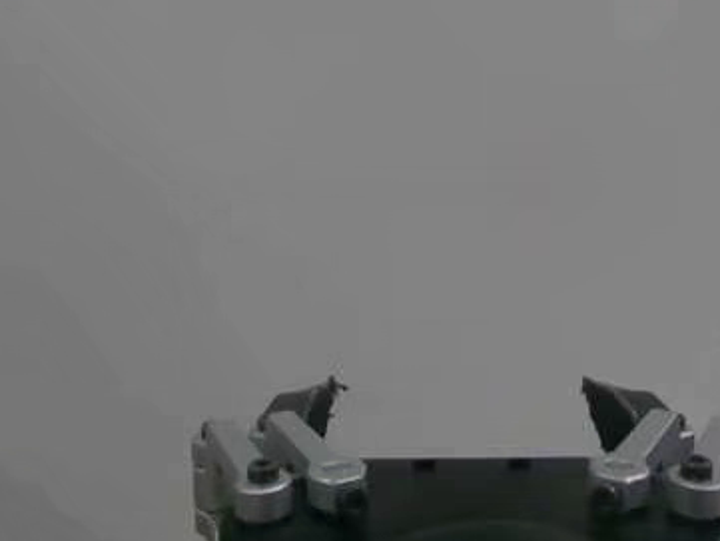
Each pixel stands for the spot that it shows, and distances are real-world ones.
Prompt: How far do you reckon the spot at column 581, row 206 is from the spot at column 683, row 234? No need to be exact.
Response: Roughly 4 inches.

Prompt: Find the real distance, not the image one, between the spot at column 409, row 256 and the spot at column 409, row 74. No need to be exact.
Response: Roughly 6 inches.

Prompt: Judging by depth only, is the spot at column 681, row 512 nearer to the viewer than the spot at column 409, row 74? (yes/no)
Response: Yes.

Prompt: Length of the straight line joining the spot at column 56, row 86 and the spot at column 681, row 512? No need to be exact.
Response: Roughly 24 inches.

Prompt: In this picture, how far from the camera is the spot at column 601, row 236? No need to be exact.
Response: Roughly 24 inches.

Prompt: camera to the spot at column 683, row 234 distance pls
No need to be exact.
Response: Roughly 23 inches.

